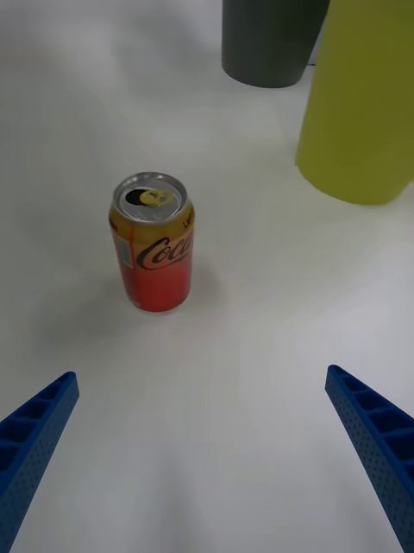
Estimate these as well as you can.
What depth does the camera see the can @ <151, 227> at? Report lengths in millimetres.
roughly 237 millimetres
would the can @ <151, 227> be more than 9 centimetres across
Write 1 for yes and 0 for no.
0
